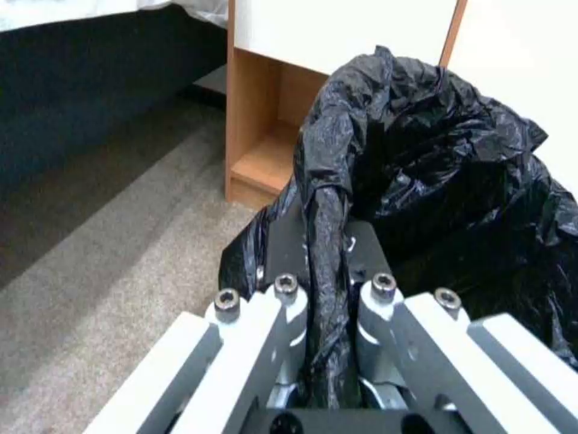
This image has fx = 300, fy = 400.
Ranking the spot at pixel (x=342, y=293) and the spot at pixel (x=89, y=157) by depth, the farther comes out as the spot at pixel (x=89, y=157).
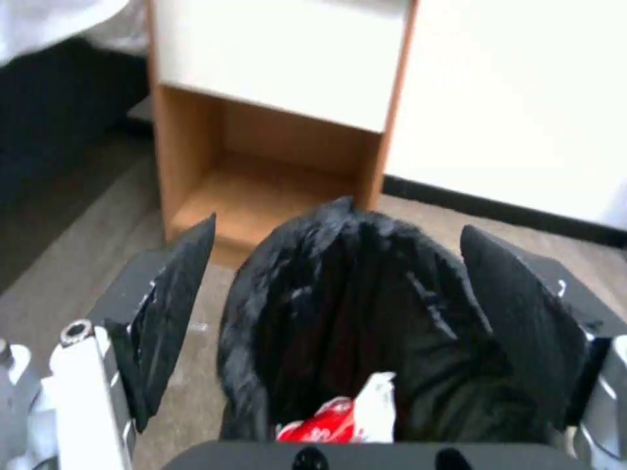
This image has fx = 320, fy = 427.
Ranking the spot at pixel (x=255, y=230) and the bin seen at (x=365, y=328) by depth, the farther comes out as the spot at pixel (x=255, y=230).
